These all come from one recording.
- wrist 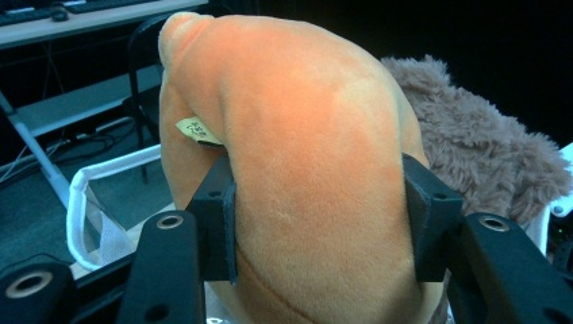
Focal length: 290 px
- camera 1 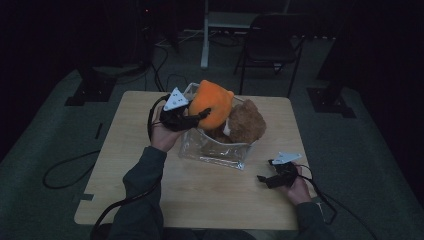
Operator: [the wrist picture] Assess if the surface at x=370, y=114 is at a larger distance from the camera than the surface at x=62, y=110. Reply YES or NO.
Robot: NO
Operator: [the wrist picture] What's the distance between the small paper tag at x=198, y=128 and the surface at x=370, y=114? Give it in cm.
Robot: 5.5 cm
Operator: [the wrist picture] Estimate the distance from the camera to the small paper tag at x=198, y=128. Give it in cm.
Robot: 9.8 cm
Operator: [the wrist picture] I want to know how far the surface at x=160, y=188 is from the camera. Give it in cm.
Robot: 141.7 cm
